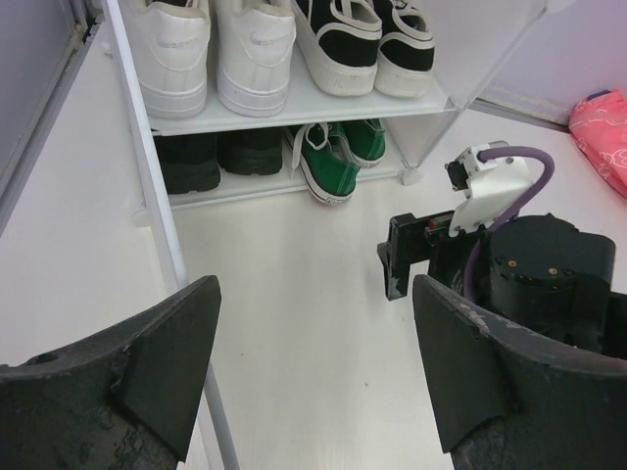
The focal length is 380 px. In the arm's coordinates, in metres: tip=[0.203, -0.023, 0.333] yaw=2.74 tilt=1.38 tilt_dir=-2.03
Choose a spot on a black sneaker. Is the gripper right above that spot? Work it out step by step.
Black sneaker: pixel (338, 31)
Going straight down, the gripper lands at: (241, 386)
Offset right in the image ≈ 0.058 m
Offset up in the image ≈ 0.337 m
Image right, in the arm's axes = (cos(yaw), sin(yaw)) = (cos(2.74), sin(2.74)) = (-0.920, 0.391)
Image up, in the arm's axes = (-sin(yaw), cos(yaw)) = (-0.391, -0.920)
Move = offset right × image right + offset up × image up = 0.058 × (-0.920, 0.391) + 0.337 × (-0.391, -0.920) = (-0.185, -0.287) m
New position = tip + move = (0.203, -0.023) + (-0.185, -0.287) = (0.018, -0.310) m
Distance to move = √((-0.185)² + (-0.287)²) = 0.341 m
Lined up (within 0.02 m)? 0.341 ≥ 0.02, so no
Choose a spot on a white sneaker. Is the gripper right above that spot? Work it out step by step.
White sneaker: pixel (258, 28)
Going straight down, the gripper lands at: (241, 386)
Offset right in the image ≈ -0.030 m (measured in the arm's xy plane; from this camera angle, the point appears right of the landing spot)
Offset up in the image ≈ 0.257 m
Image right, in the arm's axes = (cos(yaw), sin(yaw)) = (cos(2.74), sin(2.74)) = (-0.920, 0.391)
Image up, in the arm's axes = (-sin(yaw), cos(yaw)) = (-0.391, -0.920)
Move = offset right × image right + offset up × image up = -0.030 × (-0.920, 0.391) + 0.257 × (-0.391, -0.920) = (-0.073, -0.248) m
New position = tip + move = (0.203, -0.023) + (-0.073, -0.248) = (0.130, -0.271) m
Distance to move = √((-0.073)² + (-0.248)²) = 0.259 m
Lined up (within 0.02 m)? 0.259 ≥ 0.02, so no
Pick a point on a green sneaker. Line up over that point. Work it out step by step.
Green sneaker: pixel (329, 173)
Going straight down, the gripper lands at: (241, 386)
Offset right in the image ≈ 0.091 m
Offset up in the image ≈ 0.264 m
Image right, in the arm's axes = (cos(yaw), sin(yaw)) = (cos(2.74), sin(2.74)) = (-0.920, 0.391)
Image up, in the arm's axes = (-sin(yaw), cos(yaw)) = (-0.391, -0.920)
Move = offset right × image right + offset up × image up = 0.091 × (-0.920, 0.391) + 0.264 × (-0.391, -0.920) = (-0.187, -0.207) m
New position = tip + move = (0.203, -0.023) + (-0.187, -0.207) = (0.016, -0.230) m
Distance to move = √((-0.187)² + (-0.207)²) = 0.279 m
Already lined up (within 0.02 m)? 0.279 ≥ 0.02, so no
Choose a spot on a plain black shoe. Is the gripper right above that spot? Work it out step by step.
Plain black shoe: pixel (251, 151)
Going straight down, the gripper lands at: (241, 386)
Offset right in the image ≈ -0.016 m (measured in the arm's xy plane; from this camera angle, the point appears right of the landing spot)
Offset up in the image ≈ 0.276 m
Image right, in the arm's axes = (cos(yaw), sin(yaw)) = (cos(2.74), sin(2.74)) = (-0.920, 0.391)
Image up, in the arm's axes = (-sin(yaw), cos(yaw)) = (-0.391, -0.920)
Move = offset right × image right + offset up × image up = -0.016 × (-0.920, 0.391) + 0.276 × (-0.391, -0.920) = (-0.093, -0.260) m
New position = tip + move = (0.203, -0.023) + (-0.093, -0.260) = (0.110, -0.283) m
Distance to move = √((-0.093)² + (-0.260)²) = 0.276 m
Lined up (within 0.02 m)? 0.276 ≥ 0.02, so no
